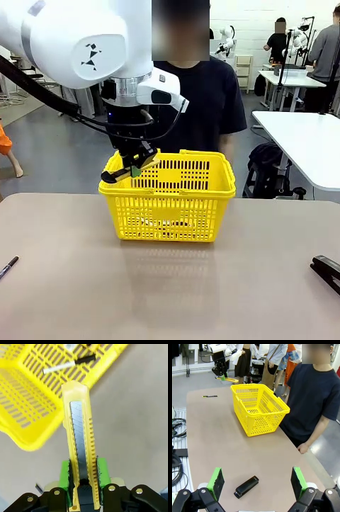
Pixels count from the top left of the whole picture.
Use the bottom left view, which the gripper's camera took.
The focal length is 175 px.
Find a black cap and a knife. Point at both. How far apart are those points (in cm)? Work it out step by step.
Black cap: at (86, 359), depth: about 38.7 cm
Knife: at (79, 430), depth: about 13.3 cm
Offset in the image plane: about 14.6 cm
Depth offset = 38.7 - 13.3 = 25.4 cm
Distance = sqrt(offset in the image plane^2 + depth offset^2) = sqrt(14.6^2 + 25.4^2) = 29.3 cm
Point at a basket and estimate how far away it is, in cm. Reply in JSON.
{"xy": [1, 391], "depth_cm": 33.4}
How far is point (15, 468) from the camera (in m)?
0.531
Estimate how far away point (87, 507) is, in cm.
14.4
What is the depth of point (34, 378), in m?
0.444
